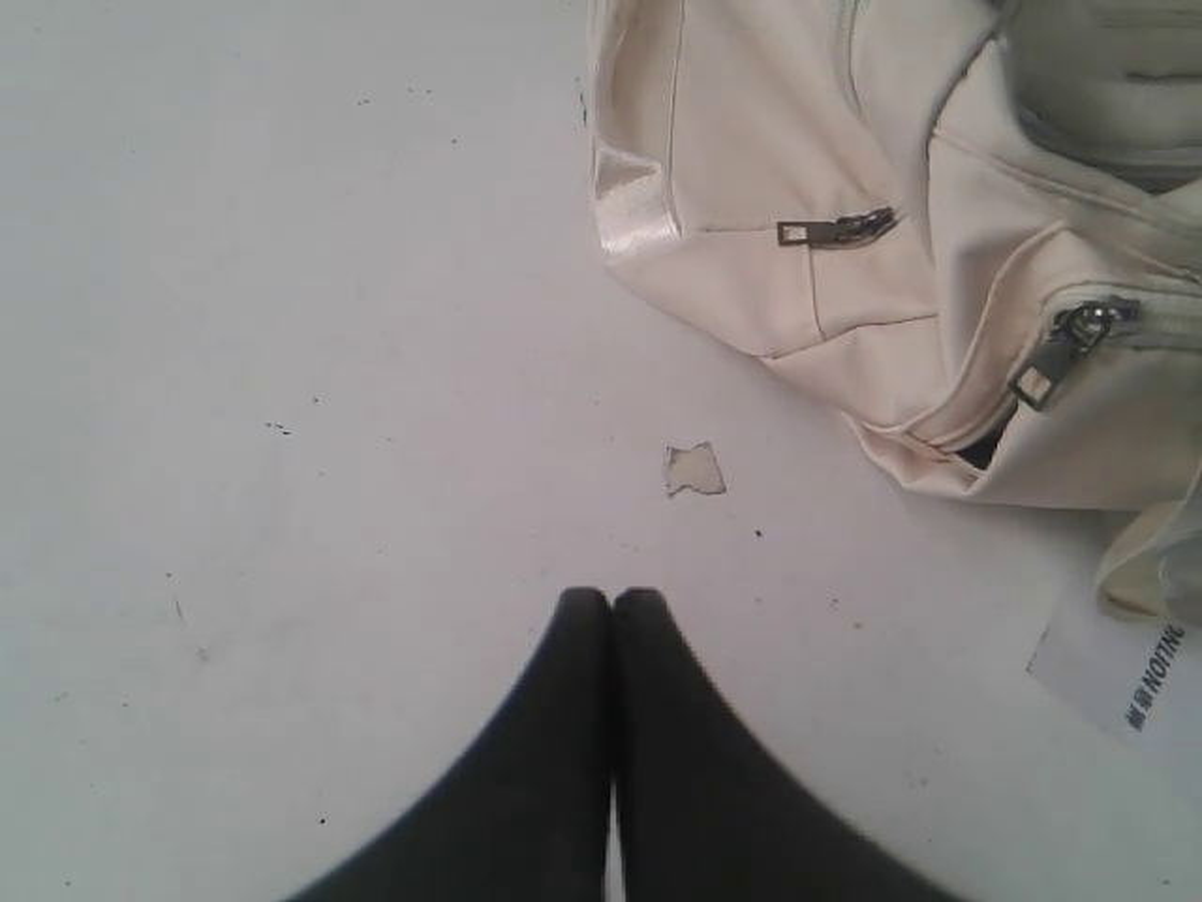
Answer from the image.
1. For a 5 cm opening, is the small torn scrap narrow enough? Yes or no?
yes
